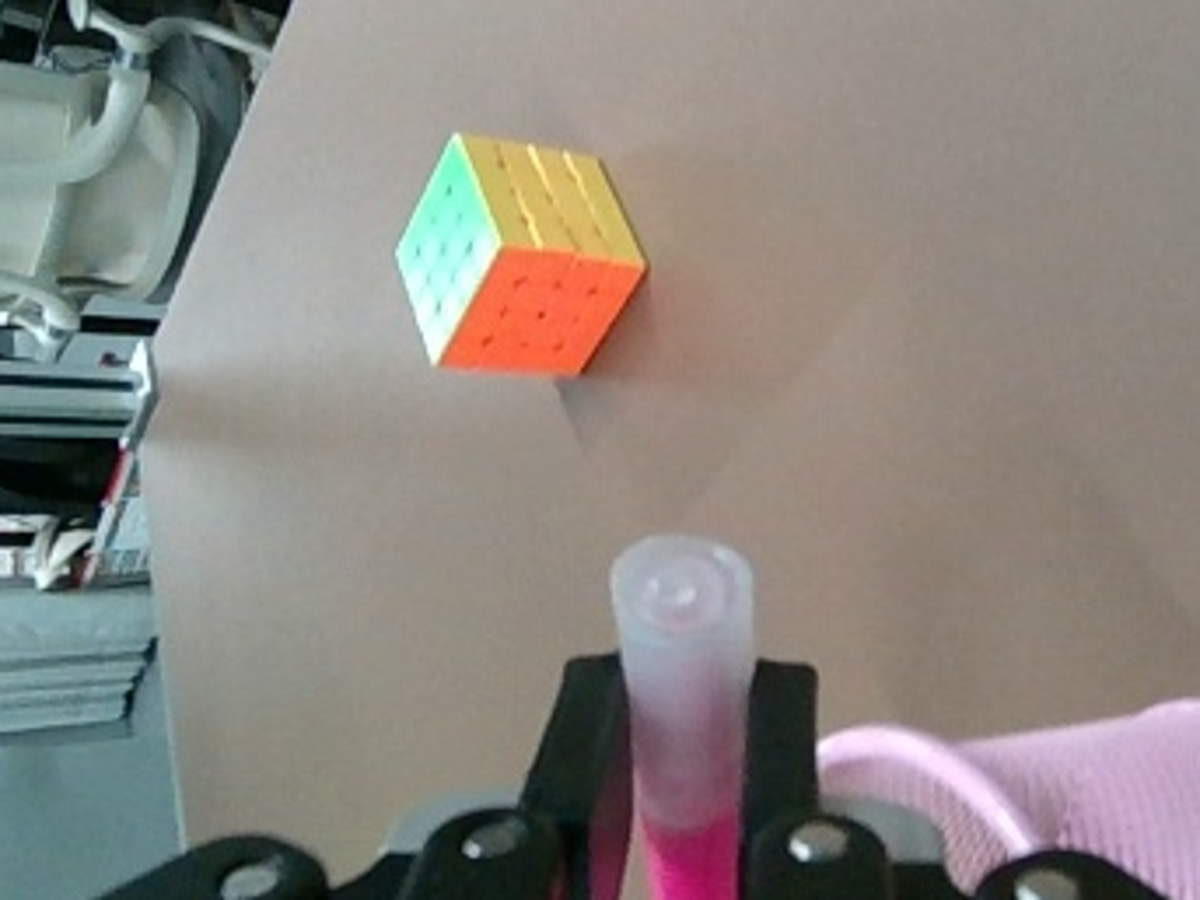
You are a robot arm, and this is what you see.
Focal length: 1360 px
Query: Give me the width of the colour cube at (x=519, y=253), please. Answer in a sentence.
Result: Side to side, the width of the colour cube at (x=519, y=253) is about 8.9 cm.
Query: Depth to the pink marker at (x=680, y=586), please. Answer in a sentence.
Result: The camera is separated from the pink marker at (x=680, y=586) by 15.4 cm.
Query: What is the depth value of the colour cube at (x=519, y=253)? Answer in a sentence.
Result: From the lens, the colour cube at (x=519, y=253) is about 45.4 cm away.
